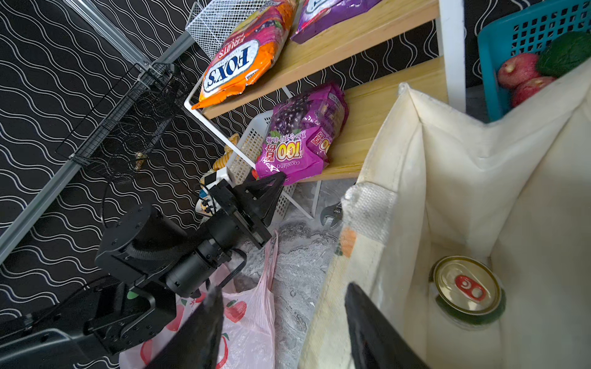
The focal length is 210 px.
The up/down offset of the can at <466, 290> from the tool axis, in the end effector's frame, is 10.8 cm down.
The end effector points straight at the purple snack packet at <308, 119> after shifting 4.0 cm to the right and 2.3 cm up.
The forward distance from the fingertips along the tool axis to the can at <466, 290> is 8.1 cm.
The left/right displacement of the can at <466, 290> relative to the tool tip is 19.4 cm to the right.
